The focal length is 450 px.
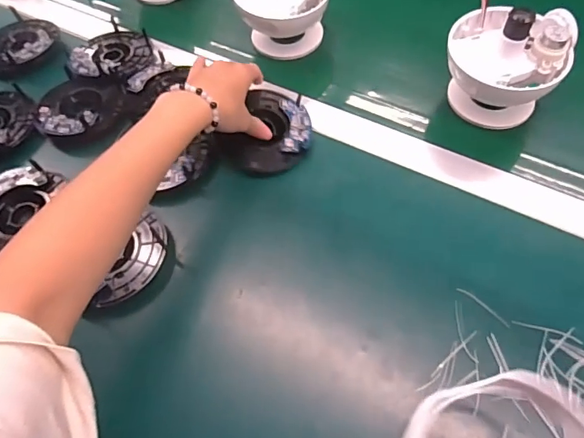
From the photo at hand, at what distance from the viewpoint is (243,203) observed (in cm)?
46.4

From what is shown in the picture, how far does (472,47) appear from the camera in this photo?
0.446 meters

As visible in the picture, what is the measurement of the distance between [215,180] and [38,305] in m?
0.226

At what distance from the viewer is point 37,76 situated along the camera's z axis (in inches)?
23.49

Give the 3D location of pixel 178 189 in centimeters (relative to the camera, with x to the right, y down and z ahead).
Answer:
(-11.4, -3.2, 45.8)

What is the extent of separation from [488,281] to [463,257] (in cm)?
2.9

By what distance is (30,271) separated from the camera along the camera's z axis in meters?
0.277

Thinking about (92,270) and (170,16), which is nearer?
(92,270)

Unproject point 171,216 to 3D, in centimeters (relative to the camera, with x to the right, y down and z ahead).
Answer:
(-11.7, -0.5, 44.6)

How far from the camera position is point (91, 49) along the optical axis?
1.857 ft

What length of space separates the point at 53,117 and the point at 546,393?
0.518m

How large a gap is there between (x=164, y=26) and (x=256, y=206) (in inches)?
14.97

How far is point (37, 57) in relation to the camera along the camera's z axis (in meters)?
0.587

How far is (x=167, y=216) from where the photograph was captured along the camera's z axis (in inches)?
17.54

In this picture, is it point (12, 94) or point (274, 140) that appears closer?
point (274, 140)

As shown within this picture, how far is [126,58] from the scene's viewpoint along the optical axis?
1.822 feet

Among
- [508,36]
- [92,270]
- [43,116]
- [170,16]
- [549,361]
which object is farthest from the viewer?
[170,16]

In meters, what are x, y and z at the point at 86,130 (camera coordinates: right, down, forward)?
(-0.224, -0.099, 0.493)

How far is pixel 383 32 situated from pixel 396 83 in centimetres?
10.9

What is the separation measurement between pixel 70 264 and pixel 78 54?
373mm

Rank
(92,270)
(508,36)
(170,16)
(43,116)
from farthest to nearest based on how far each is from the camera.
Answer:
1. (170,16)
2. (43,116)
3. (508,36)
4. (92,270)

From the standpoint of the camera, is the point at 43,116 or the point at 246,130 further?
the point at 43,116

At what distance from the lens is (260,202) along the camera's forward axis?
467mm
